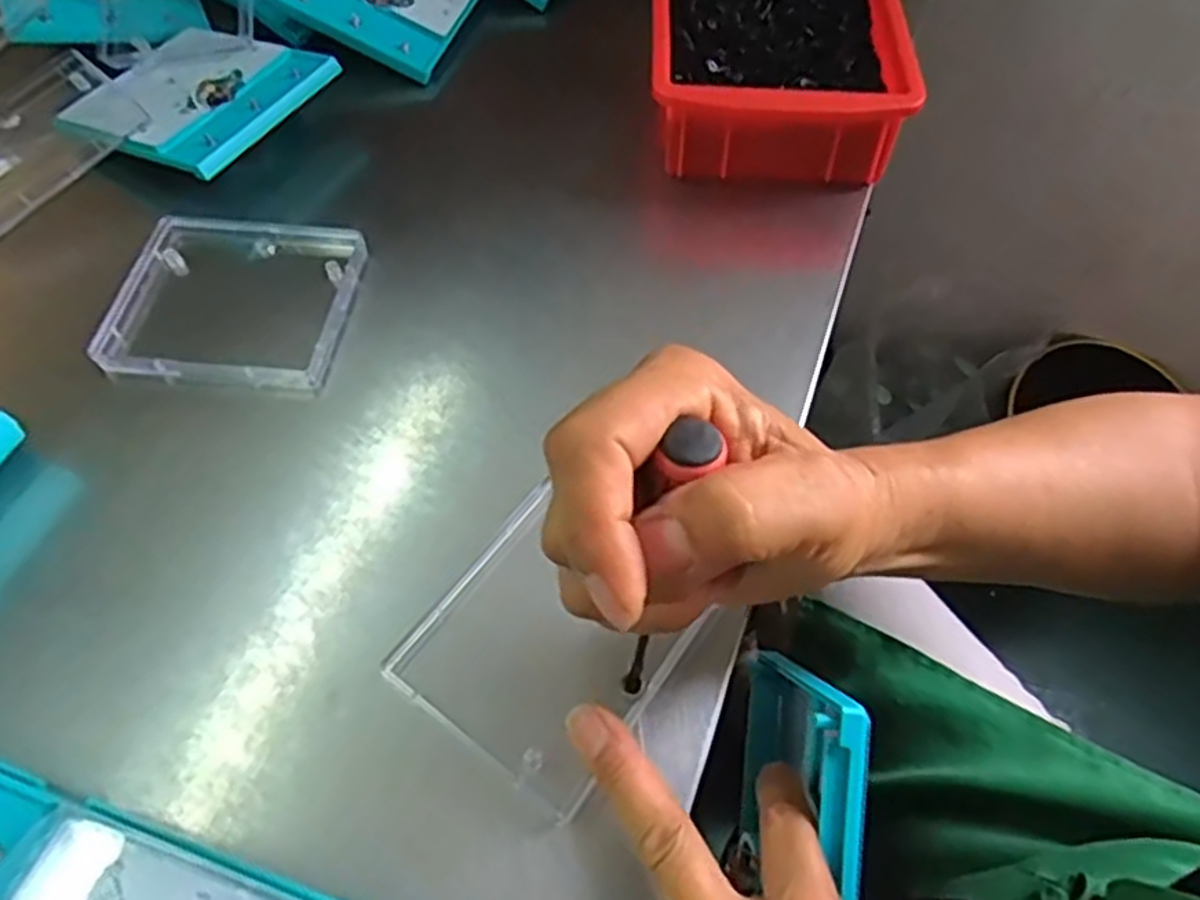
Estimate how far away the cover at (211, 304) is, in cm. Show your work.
Opposite edges: (116, 293), (351, 313)
Real size ≈ 11.0 cm
Apparent size = √((351 - 116)² + (313 - 293)²) = 236 px
Focal length ≈ 850 px
Distance from the camera = focal length · real size / apparent size = 850 · 11.0 / 236 = 39.6 cm
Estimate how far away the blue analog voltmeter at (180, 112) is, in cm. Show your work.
Opposite edges: (56, 123), (340, 66)
Real size ≈ 15.1 cm
Apparent size = √((340 - 56)² + (123 - 66)²) = 290 px
Distance from the camera = focal length · real size / apparent size = 850 · 15.1 / 290 = 44.3 cm
